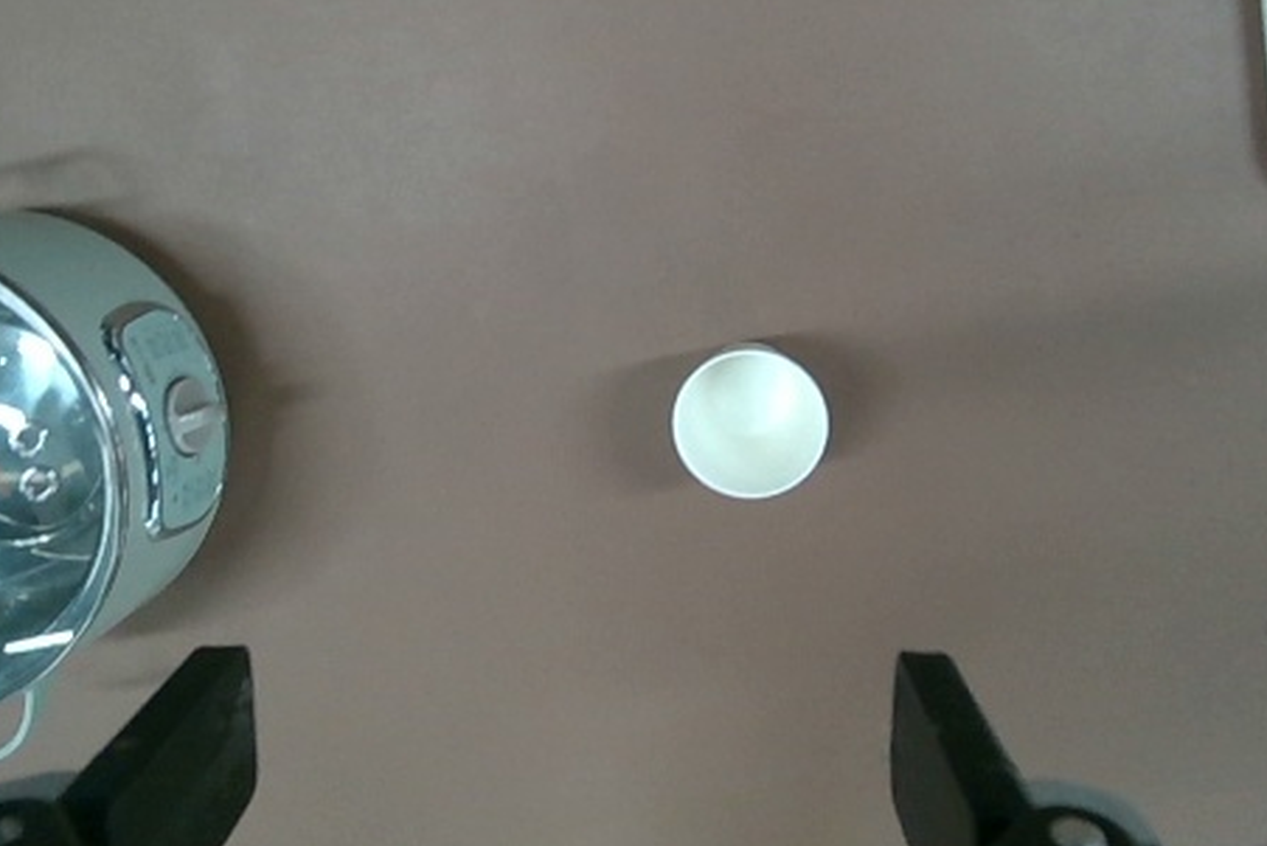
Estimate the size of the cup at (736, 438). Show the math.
Physical size ≈ 7.6 cm
Opposite edges: (697, 478), (804, 371)
Apparent size = √((804 - 697)² + (478 - 371)²) = 151 px
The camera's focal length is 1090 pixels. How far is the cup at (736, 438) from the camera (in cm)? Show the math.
Depth = focal length × physical size / apparent size = 1090 × 7.6 / 151 = 54.9 cm
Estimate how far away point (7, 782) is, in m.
0.682
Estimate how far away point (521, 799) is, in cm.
67.0
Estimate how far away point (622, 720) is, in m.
0.661
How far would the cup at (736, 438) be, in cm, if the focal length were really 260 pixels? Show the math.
Depth = focal length × physical size / apparent size = 260 × 7.6 / 151 = 13.1 cm
